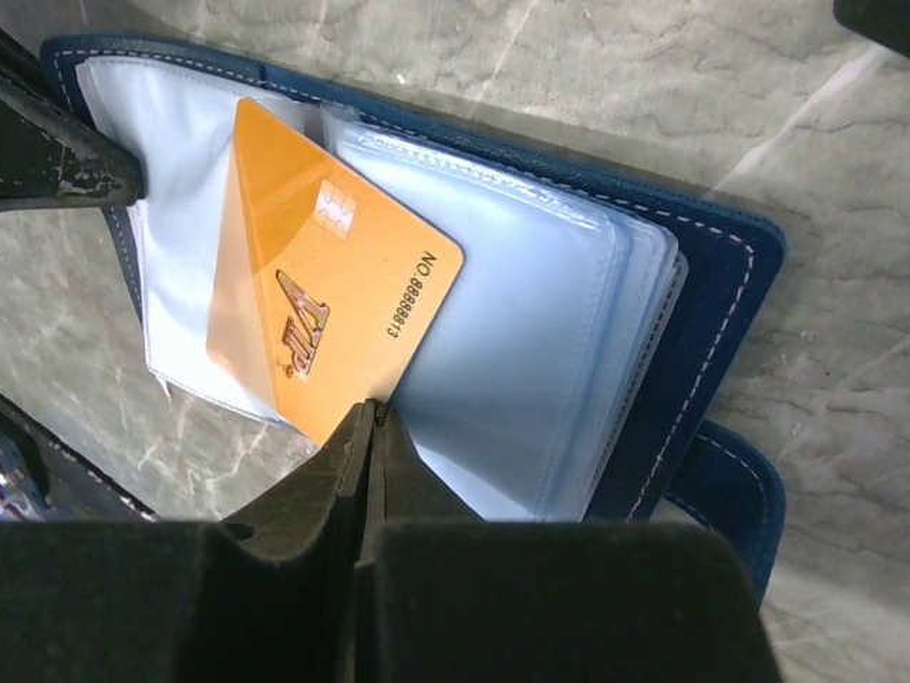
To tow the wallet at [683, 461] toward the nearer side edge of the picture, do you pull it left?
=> no
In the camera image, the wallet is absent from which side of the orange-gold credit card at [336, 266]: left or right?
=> left
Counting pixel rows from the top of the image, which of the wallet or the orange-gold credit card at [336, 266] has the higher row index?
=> the wallet
